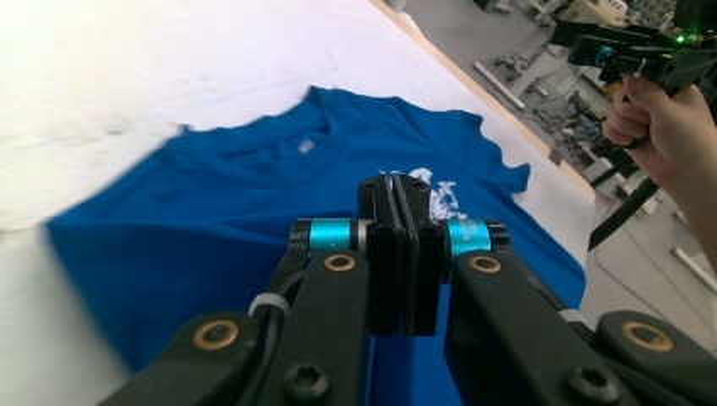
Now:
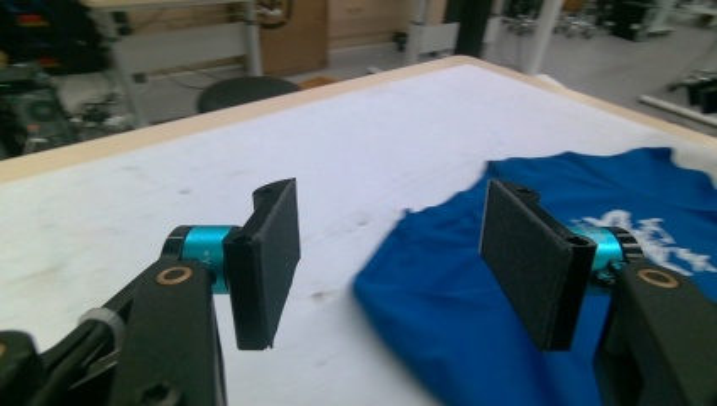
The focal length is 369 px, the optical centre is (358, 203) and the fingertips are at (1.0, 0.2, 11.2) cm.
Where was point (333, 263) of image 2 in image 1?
[43, 184]
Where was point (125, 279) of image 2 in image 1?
out of view
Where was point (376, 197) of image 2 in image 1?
[150, 99]
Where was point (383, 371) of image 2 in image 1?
[77, 352]
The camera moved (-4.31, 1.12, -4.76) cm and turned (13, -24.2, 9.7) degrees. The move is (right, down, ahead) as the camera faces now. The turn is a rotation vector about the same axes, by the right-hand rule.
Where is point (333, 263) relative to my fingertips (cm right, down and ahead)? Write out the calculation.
In image 1: (43, 184)
Lens distortion: small
With the camera's turn undone = (43, 184) rotated by (-13, 24.2, -9.7) degrees = (253, 296)
Disparity in x = 253 − 333 = -80 px
Pixels from centre = 253 − 358 = -105 px
Depth = (focal length × move right − pixels from centre × move ahead) ÷ disparity = (369 × (-4.31) − (-105) × (-4.76)) ÷ (-80) = (-1590.39 − 499.8) ÷ (-80) = -2090.19 ÷ (-80) = 26.1 cm
Right of the camera = (x − centre x) × depth ÷ focal length = (333 − 358) × 26.1 ÷ 369 = -1.8 cm
Down from the camera = (y − centre y) × depth ÷ focal length = (263 − 203) × 26.1 ÷ 369 = 4.2 cm
Offset = (right, down, depth) − fingertips = (-1.8, 4.2, 26.1) − (1.0, 0.2, 11.2) = (-2.8, 4.0, 14.9) cm
Between the fingers? no
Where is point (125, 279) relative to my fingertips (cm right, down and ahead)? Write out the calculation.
In image 1: out of view, so can't triangulate
Depth by eye ≈ 23.1 cm
Right of the camera ≈ -14.8 cm
Down from the camera ≈ 4.9 cm
Offset = (right, down, depth) − fingertips = (-14.8, 4.9, 23.1) − (1.0, 0.2, 11.2) = (-15.8, 4.7, 11.9) cm
Between the fingers? no
